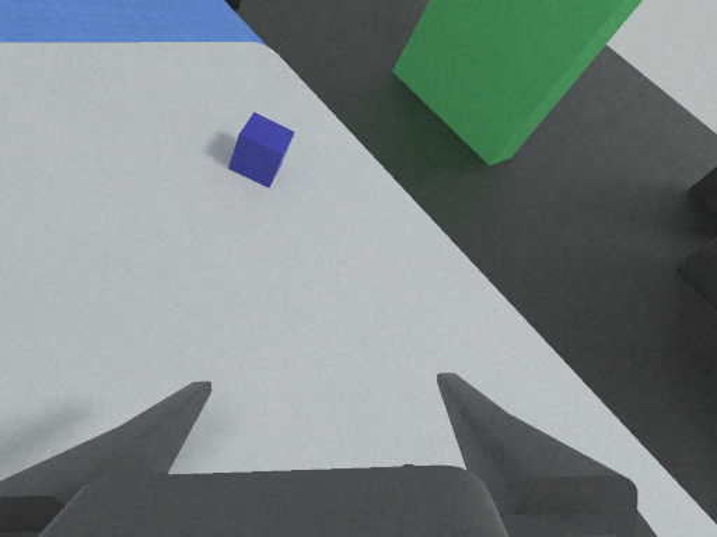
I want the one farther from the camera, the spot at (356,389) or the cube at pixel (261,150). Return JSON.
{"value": "cube at pixel (261,150)"}
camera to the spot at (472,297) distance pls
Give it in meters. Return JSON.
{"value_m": 0.309}
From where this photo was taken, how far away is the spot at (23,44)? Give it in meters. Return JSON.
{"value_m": 0.277}
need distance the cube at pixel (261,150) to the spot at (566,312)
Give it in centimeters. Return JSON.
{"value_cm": 135.9}
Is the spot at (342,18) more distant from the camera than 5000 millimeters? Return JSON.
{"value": false}
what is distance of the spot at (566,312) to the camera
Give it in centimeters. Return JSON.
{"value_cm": 144.3}
